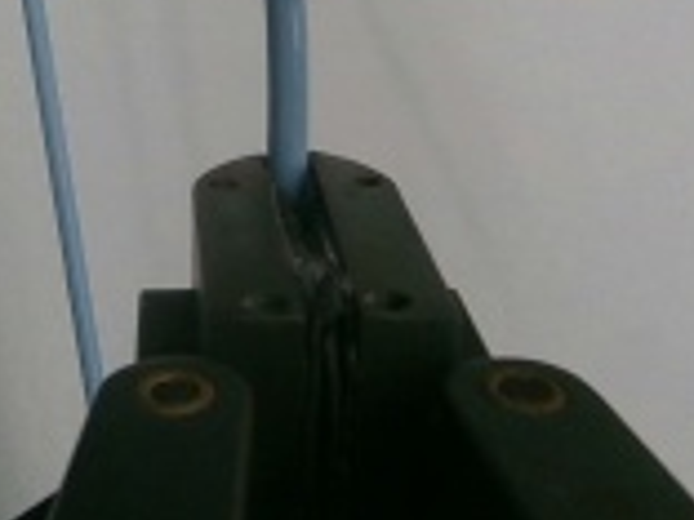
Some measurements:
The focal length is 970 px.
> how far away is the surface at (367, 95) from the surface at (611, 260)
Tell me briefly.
About 0.089 m apart.
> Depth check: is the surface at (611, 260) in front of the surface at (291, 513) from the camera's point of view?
no
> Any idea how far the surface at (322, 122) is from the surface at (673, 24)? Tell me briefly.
My estimate is 0.129 m.
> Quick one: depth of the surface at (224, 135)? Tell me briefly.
Somewhere near 0.261 m.
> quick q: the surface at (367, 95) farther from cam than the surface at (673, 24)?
no
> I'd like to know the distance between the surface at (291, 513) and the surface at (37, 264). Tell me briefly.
Somewhere around 0.173 m.
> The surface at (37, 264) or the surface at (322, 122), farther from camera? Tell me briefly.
It would be the surface at (322, 122).
